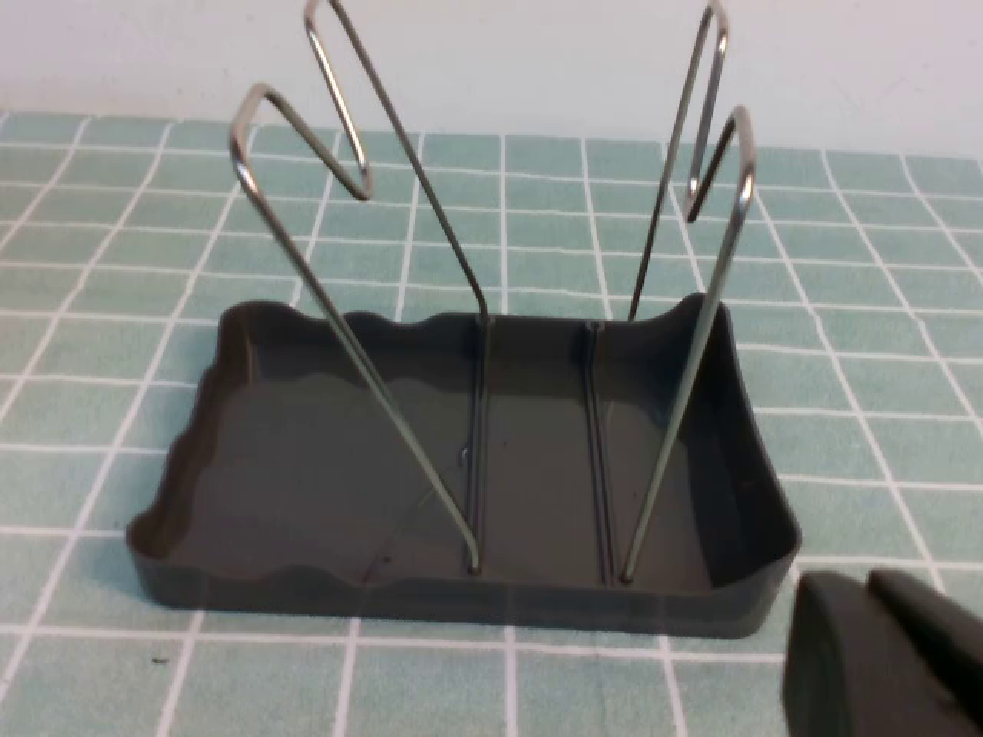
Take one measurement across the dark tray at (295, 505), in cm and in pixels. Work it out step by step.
Physical span ≈ 21.5 cm
Opposite edges: (181, 436), (771, 469)
Apparent span = √((771 − 181)² + (469 − 436)²) = 591 px
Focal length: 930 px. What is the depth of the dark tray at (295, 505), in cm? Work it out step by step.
Depth = focal length × physical span / apparent span = 930 × 21.5 / 591 = 33.8 cm
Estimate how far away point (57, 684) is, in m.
0.28
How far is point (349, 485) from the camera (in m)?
0.35
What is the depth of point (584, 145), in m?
0.58
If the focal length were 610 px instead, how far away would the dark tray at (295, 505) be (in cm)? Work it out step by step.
Depth = focal length × physical span / apparent span = 610 × 21.5 / 591 = 22.2 cm
